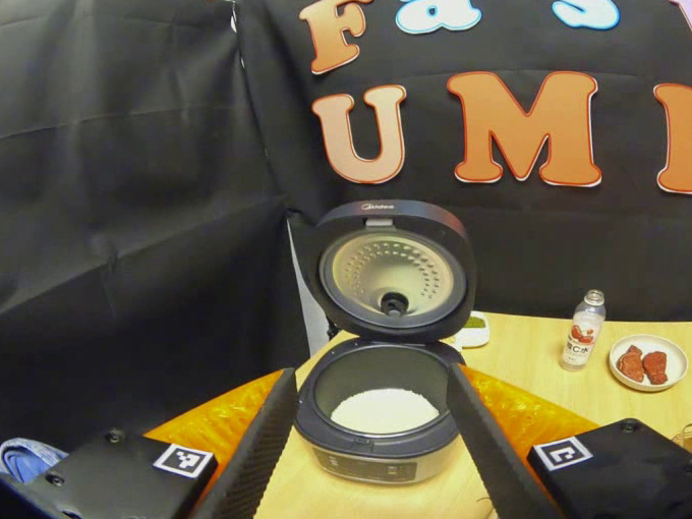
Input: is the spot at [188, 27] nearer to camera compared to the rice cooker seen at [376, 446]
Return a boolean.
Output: false
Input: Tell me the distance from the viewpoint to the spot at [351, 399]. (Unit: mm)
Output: Its depth is about 518 mm.
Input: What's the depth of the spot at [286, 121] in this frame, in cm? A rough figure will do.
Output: It's 110 cm away.
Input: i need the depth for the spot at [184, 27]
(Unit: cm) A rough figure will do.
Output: 78 cm.
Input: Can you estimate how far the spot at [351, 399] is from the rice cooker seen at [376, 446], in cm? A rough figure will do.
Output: They're about 23 cm apart.
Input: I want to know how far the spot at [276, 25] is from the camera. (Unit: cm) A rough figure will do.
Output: I'd say 91 cm.
